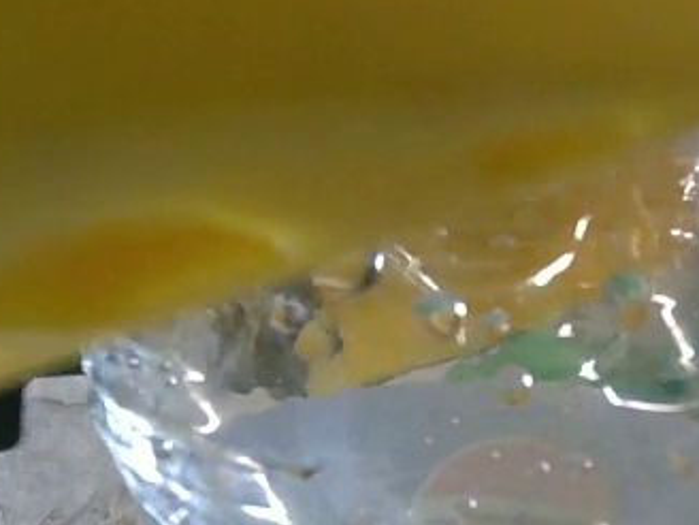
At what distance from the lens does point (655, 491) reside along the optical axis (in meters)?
0.057

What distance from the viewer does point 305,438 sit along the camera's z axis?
0.059m

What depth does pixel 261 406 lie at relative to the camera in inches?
2.43

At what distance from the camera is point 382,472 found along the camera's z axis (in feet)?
0.188

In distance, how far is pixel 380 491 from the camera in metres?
0.056

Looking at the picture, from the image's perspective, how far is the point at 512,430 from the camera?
0.193ft

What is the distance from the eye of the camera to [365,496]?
0.056m

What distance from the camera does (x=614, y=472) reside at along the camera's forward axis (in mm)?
57
